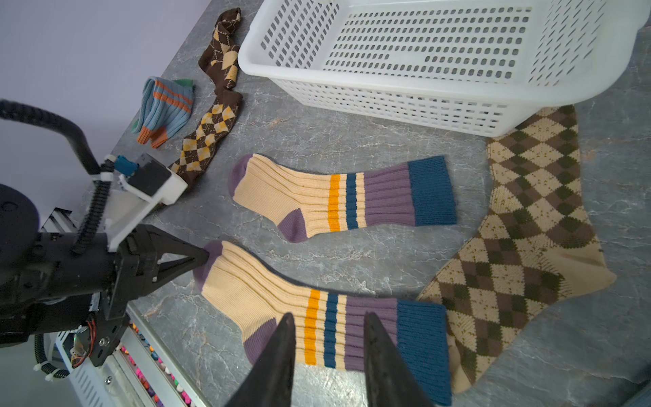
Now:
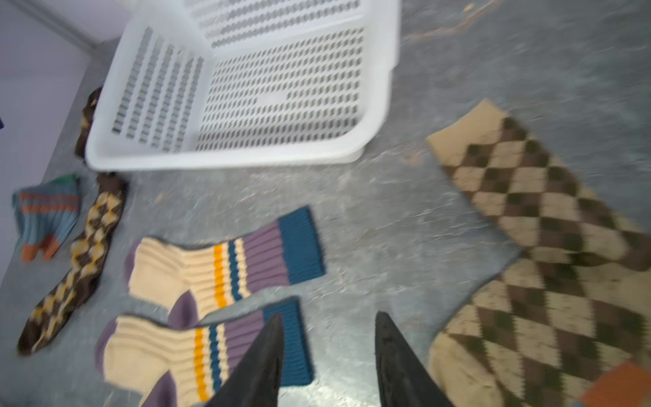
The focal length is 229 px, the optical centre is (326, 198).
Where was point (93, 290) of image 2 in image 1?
[194, 185]
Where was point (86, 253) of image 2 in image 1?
[194, 152]
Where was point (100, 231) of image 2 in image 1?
[211, 136]
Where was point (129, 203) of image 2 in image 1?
[241, 119]
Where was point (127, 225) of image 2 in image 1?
[236, 138]
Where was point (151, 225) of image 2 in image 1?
[261, 144]
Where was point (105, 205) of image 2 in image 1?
[220, 114]
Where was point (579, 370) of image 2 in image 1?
out of view
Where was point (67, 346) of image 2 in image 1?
[162, 225]
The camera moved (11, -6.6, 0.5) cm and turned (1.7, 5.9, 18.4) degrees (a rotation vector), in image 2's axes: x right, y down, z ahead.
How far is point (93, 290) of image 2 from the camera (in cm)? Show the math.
In image 1: (194, 185)
Lens distortion: small
Without the rotation = (194, 185) rotated by (-1.7, -5.9, -18.4) degrees = (165, 240)
Disparity in x = 165 - 93 = 72 px
Pixels from centre = 165 - 326 = -161 px
Depth = (focal length * move right - pixels from centre * move ahead) / disparity = (229 * 11 - (-161) * 0.5) / 72 = (2519 - (-80.5)) / 72 = 2599.5 / 72 = 36.1 cm
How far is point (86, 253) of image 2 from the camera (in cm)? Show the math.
In image 1: (194, 152)
Lens distortion: small
Without the rotation = (194, 152) rotated by (-1.7, -5.9, -18.4) degrees = (154, 207)
Disparity in x = 154 - 86 = 68 px
Pixels from centre = 154 - 326 = -172 px
Depth = (focal length * move right - pixels from centre * move ahead) / disparity = (229 * 11 - (-172) * 0.5) / 68 = (2519 - (-86)) / 68 = 2605 / 68 = 38.3 cm
